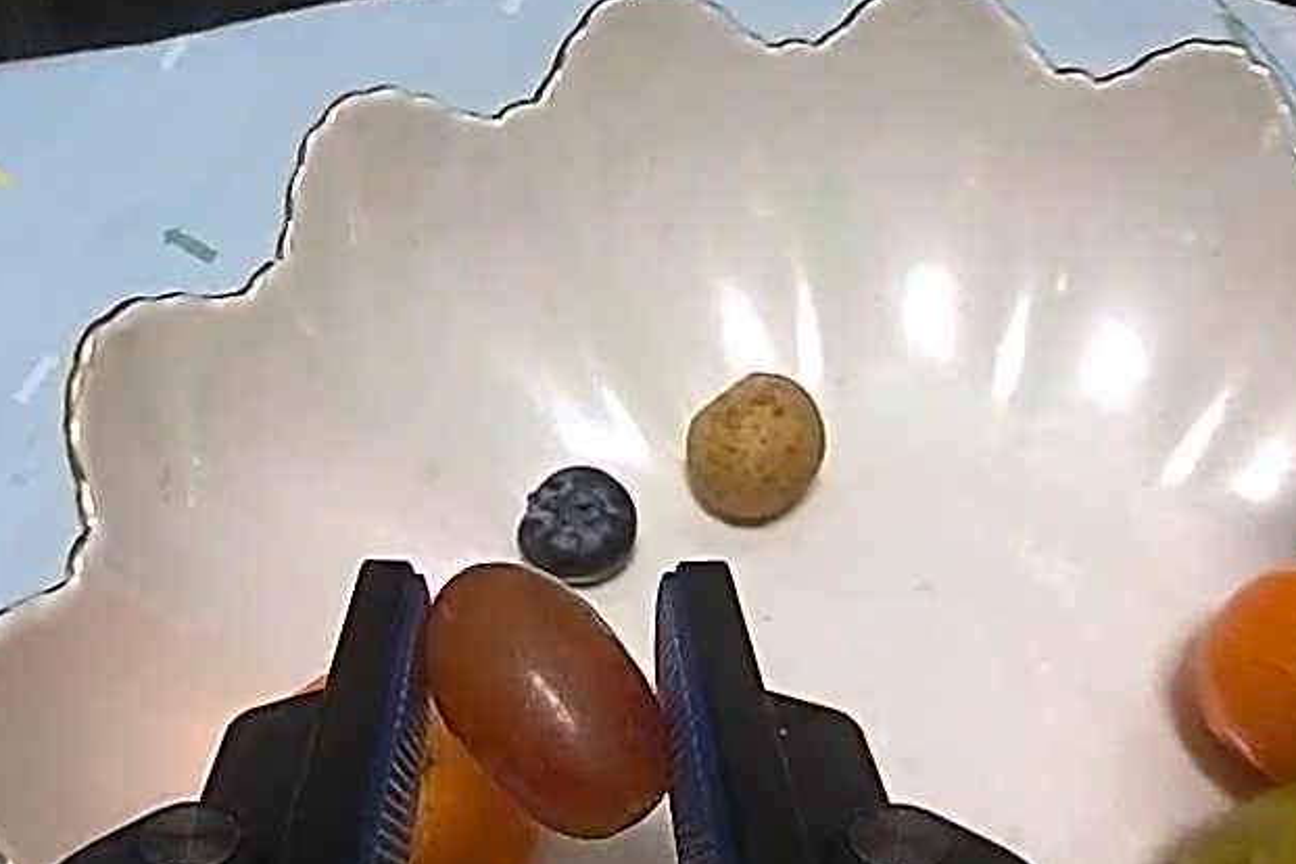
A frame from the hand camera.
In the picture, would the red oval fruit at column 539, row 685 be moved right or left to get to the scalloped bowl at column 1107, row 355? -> right
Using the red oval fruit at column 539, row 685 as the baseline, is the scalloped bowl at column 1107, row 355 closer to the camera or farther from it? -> farther
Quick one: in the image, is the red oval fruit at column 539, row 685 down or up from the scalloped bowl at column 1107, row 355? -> down
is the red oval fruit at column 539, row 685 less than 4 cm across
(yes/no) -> yes
